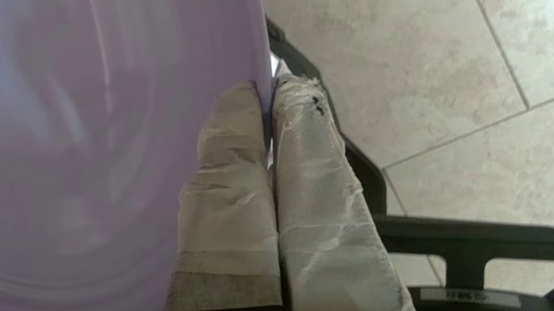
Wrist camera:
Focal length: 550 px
Along the camera's viewing axis, the spot at (508, 52) is 642mm out.
Between the spot at (137, 213) and the spot at (167, 6), the one closer to the camera is the spot at (167, 6).
The spot at (151, 169) is at a depth of 172mm.
The spot at (58, 211) appears at a camera distance of 186mm.
In camera coordinates, the spot at (493, 199) has a depth of 702mm.
The 3D distance between the spot at (167, 6) and the spot at (137, 213) comes to 68mm.
